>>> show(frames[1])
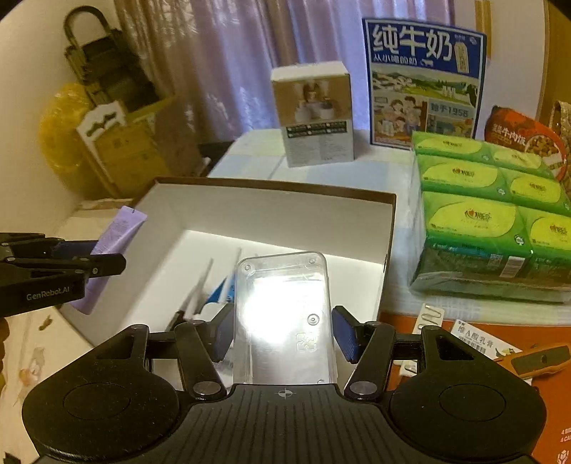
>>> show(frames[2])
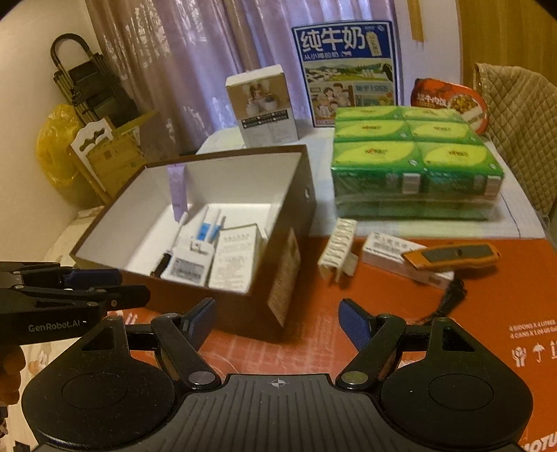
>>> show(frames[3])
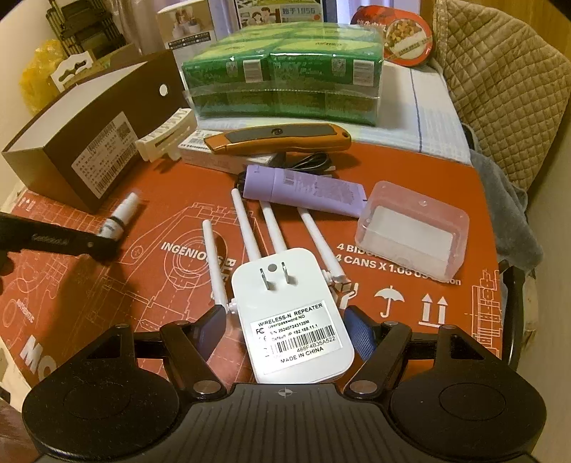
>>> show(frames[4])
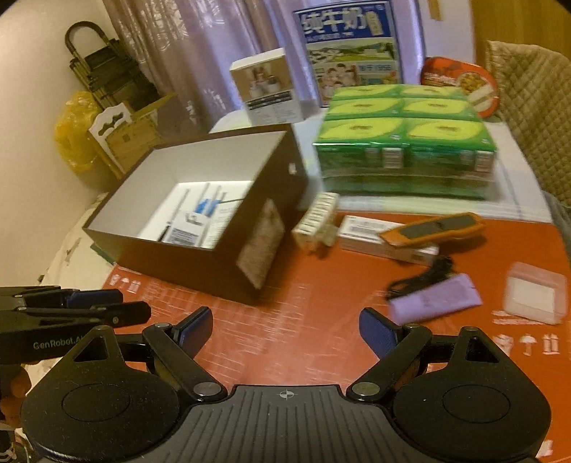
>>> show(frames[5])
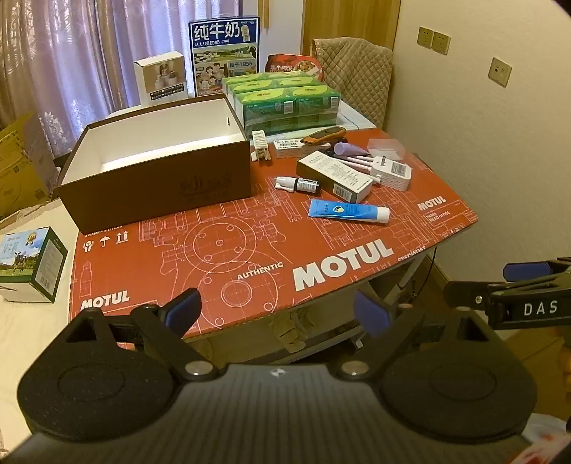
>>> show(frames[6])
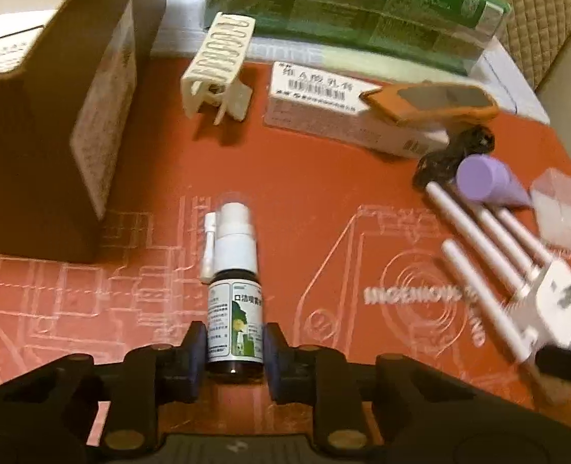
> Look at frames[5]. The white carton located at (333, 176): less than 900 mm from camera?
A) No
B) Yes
B
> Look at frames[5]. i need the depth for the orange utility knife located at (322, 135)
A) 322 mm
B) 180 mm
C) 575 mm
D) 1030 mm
C
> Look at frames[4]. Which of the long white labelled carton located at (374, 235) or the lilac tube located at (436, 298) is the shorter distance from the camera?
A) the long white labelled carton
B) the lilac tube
B
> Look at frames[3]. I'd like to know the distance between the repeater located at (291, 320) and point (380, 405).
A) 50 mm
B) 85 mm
B
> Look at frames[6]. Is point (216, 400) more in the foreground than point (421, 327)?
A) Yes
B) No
A
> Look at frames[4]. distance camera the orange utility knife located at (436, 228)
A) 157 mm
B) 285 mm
B
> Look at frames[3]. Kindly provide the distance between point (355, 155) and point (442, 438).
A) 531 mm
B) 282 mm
B
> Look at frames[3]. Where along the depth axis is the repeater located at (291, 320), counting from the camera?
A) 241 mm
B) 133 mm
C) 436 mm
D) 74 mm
B
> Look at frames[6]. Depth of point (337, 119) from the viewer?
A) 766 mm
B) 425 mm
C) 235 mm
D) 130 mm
C
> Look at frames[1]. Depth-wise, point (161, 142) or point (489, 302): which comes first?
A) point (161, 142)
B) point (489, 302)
B
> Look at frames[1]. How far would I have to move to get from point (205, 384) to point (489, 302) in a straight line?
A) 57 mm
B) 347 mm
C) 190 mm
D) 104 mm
B
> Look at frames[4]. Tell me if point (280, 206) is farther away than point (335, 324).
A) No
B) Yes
B
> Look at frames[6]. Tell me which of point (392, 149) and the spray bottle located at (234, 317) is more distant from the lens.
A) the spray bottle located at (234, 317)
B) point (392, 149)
B
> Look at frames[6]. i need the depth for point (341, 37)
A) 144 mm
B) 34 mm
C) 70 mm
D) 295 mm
D
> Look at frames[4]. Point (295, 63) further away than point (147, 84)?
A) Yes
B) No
B
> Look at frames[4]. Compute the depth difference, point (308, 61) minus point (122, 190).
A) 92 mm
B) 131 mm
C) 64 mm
A
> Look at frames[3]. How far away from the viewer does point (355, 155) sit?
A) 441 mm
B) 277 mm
B
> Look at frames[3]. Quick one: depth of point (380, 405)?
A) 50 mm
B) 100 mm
A
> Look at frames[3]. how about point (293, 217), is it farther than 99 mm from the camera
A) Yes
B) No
A
